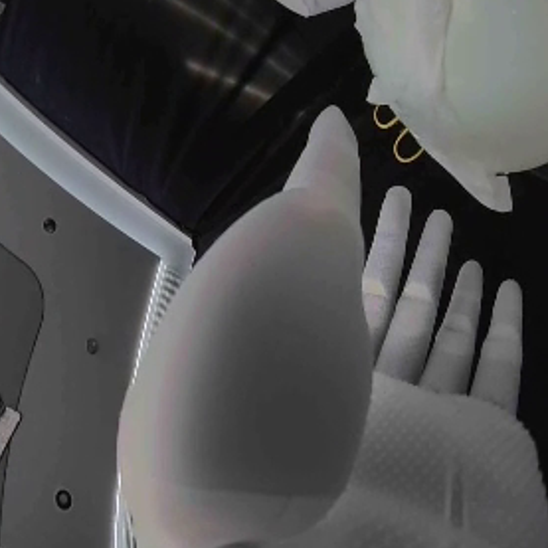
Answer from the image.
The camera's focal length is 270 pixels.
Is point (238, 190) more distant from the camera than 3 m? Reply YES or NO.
NO
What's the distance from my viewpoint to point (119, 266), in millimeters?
Approx. 1465 mm
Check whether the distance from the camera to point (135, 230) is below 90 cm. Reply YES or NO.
NO
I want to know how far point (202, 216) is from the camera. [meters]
Approx. 1.825 m
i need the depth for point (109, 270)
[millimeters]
Approx. 1407 mm
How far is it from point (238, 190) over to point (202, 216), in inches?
Approx. 15.1 in
